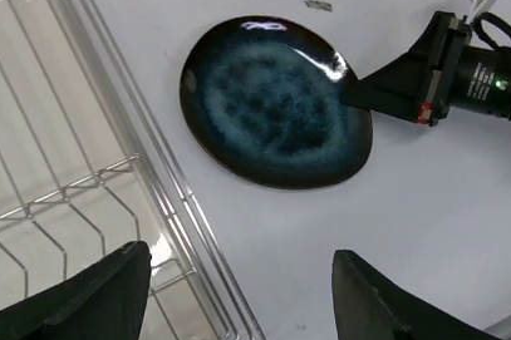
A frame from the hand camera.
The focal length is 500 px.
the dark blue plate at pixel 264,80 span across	16.1 centimeters
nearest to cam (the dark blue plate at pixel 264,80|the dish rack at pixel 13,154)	the dish rack
